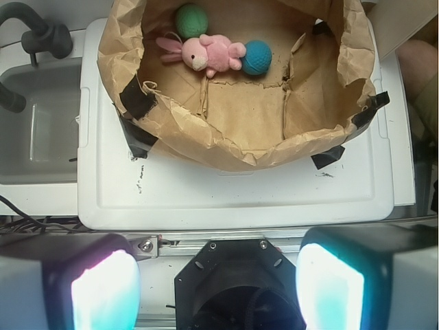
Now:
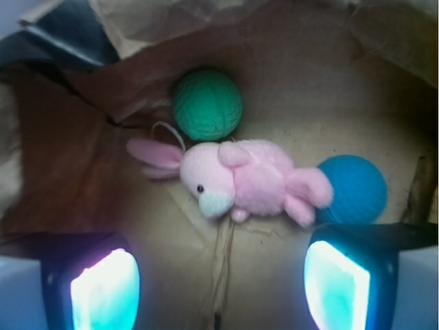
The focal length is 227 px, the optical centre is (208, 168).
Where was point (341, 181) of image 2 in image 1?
[251, 48]
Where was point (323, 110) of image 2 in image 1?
[247, 25]
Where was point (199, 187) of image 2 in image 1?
[192, 56]
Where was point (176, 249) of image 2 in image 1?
[182, 94]
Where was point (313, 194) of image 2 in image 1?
[238, 51]
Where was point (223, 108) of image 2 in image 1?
[200, 21]
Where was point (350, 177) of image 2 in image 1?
[254, 46]
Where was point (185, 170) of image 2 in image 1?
[185, 49]
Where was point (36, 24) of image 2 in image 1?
out of view
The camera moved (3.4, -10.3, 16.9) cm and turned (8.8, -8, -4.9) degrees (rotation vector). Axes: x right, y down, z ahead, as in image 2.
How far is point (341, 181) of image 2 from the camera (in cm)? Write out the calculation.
In image 1: (251, 48)
Lens distortion: small
Without the rotation = (251, 48) rotated by (-8.8, 8, 4.9) degrees = (290, 91)
Disparity in y = 91 - 181 = -90 px
Pixels from centre = 91 - 168 = -77 px
Depth = (focal length × move down - pixels from centre × move ahead) / disparity = (227 × (-10.3) - (-77) × 16.9) / (-90) = (-2338.1 - (-1301.3)) / (-90) = -1036.8 / (-90) = 11.5 cm
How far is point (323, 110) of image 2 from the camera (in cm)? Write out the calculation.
In image 1: (247, 25)
Lens distortion: too large to triangulate
Estimated depth ≈ 14.9 cm
